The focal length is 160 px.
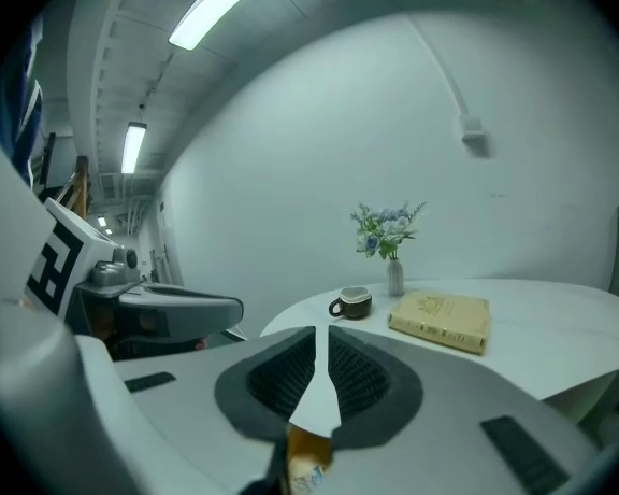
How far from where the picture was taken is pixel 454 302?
0.30 m

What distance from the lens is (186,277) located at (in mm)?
2041

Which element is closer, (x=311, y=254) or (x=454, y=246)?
(x=454, y=246)

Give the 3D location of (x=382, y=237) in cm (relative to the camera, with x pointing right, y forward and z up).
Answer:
(20.2, 42.8, 2.9)

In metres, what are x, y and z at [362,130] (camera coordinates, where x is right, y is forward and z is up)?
(0.223, 0.599, 0.510)

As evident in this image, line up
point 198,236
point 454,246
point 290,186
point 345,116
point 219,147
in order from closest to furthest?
1. point 454,246
2. point 345,116
3. point 290,186
4. point 219,147
5. point 198,236

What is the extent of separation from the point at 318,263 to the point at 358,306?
0.43 m

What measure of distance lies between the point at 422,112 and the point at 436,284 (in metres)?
0.69

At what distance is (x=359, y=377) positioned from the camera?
0.229ft

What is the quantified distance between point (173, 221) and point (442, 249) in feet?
9.76

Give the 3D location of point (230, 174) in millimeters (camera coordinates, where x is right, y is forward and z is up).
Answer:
(-597, 1114, 542)

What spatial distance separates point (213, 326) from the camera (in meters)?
0.12

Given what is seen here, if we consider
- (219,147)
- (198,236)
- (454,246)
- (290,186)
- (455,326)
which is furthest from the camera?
(198,236)

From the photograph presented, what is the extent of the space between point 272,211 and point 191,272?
5.535ft

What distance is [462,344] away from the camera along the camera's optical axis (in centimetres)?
20.7

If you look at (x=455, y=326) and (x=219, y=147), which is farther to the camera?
(x=219, y=147)

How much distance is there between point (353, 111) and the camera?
0.60 m

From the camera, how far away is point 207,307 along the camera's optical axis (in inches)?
4.53

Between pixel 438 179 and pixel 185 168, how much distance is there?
7.806 feet

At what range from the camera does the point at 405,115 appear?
49.3cm

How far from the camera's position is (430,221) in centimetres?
53.2

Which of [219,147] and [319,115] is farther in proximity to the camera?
[219,147]

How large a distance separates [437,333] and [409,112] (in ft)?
2.56
